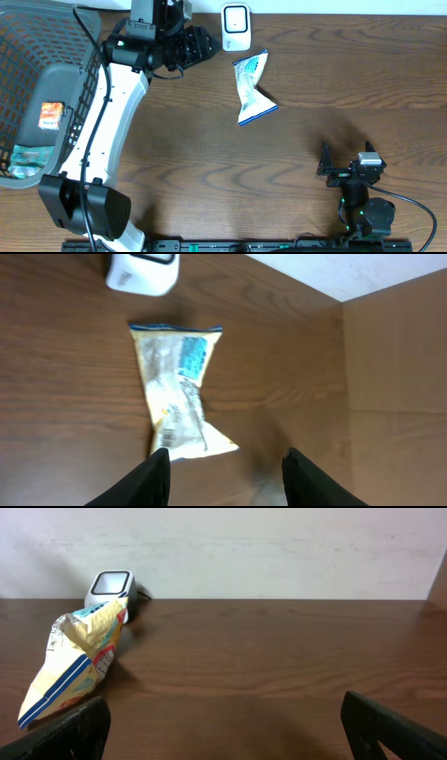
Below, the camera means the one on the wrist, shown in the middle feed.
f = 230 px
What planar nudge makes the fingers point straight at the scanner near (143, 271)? 10.5 cm to the left; 7.1 cm up.
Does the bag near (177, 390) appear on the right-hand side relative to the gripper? No.
